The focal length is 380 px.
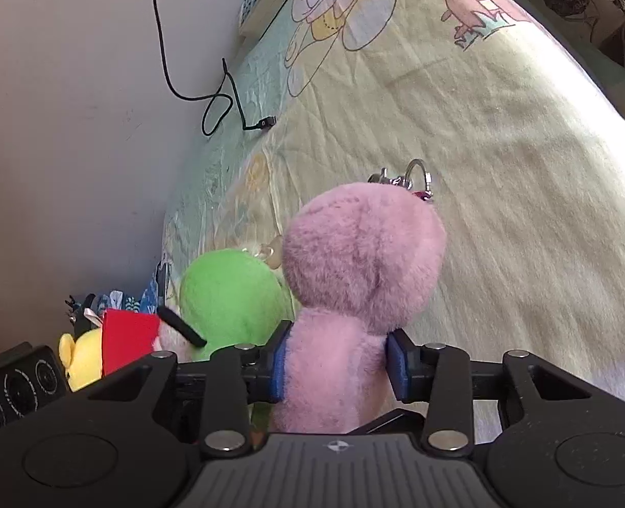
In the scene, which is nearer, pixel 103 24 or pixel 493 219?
pixel 493 219

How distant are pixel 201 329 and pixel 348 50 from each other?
0.225m

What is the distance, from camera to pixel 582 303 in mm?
105

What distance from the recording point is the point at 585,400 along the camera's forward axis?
58 millimetres

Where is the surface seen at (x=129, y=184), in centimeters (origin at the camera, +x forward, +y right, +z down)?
(78.2, -41.5, -15.2)

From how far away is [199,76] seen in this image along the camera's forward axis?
589 millimetres

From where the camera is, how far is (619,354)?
0.090 meters

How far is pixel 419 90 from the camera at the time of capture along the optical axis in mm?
188

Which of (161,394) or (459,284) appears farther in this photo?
(459,284)

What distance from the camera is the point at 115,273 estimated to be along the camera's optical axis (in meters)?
1.082

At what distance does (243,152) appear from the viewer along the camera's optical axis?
42.8cm

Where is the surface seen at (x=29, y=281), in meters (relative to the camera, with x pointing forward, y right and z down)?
(1.044, -0.978, 0.108)

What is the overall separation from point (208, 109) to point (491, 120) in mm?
566

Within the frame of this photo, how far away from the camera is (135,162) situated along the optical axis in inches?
28.69

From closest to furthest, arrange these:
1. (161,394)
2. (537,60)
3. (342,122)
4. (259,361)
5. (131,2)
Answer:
(161,394), (259,361), (537,60), (342,122), (131,2)

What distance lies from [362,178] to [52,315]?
1534 mm

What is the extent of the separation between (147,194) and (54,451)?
0.863 metres

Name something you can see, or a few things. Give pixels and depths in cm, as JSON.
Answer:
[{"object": "fuzzy mauve-pink plush toy", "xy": [355, 293], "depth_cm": 11.8}]
